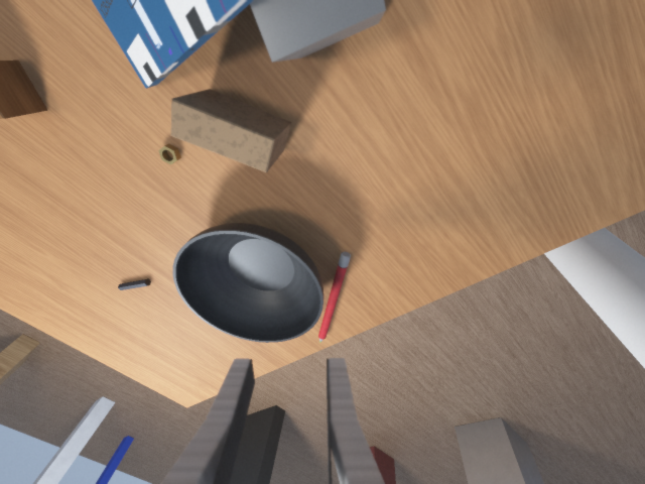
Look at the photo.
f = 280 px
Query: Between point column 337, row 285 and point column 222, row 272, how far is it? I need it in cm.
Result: 12
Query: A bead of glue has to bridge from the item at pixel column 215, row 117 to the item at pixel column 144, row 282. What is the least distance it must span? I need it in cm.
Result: 20
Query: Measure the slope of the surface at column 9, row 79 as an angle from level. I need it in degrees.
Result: 90
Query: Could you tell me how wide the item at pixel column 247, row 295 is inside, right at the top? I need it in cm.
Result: 13
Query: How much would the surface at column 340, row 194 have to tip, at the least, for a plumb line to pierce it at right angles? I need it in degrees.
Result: 0
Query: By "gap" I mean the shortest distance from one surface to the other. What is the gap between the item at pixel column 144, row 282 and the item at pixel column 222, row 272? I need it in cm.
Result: 8
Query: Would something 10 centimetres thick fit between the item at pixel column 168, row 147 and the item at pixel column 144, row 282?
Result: Yep.
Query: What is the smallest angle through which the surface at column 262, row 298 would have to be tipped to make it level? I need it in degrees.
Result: 29
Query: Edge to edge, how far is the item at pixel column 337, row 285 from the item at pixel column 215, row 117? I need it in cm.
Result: 10
